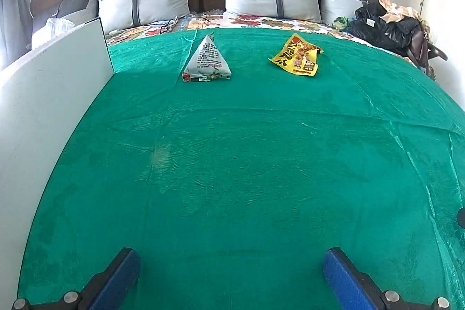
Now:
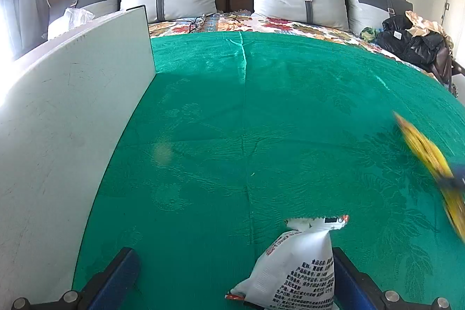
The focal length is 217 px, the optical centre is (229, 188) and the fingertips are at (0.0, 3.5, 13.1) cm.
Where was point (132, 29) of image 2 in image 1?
[89, 40]
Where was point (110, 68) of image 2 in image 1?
[68, 73]
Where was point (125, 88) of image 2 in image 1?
[82, 87]
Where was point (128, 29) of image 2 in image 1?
[85, 41]
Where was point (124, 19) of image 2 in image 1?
[82, 32]
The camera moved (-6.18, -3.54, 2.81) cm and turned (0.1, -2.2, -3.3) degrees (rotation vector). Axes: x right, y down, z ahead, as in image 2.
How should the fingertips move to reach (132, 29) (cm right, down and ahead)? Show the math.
In image 1: (89, 40)
Lens distortion: too large to triangulate
Depth ≈ 16.0 cm
Right of the camera ≈ -9.9 cm
Down from the camera ≈ -16.2 cm
Offset = (right, down, depth) − fingertips = (-9.9, -16.2, 16.0) − (0.0, 3.5, 13.1) = (-9.9, -19.7, 2.9) cm
Between the fingers? no
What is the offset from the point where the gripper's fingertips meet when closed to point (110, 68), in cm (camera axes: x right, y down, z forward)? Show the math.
In image 1: (68, 73)
Lens distortion: too large to triangulate
Depth ≈ 13.8 cm
Right of the camera ≈ -9.8 cm
Down from the camera ≈ -9.8 cm
Offset = (right, down, depth) − fingertips = (-9.8, -9.8, 13.8) − (0.0, 3.5, 13.1) = (-9.8, -13.3, 0.7) cm
Between the fingers? no
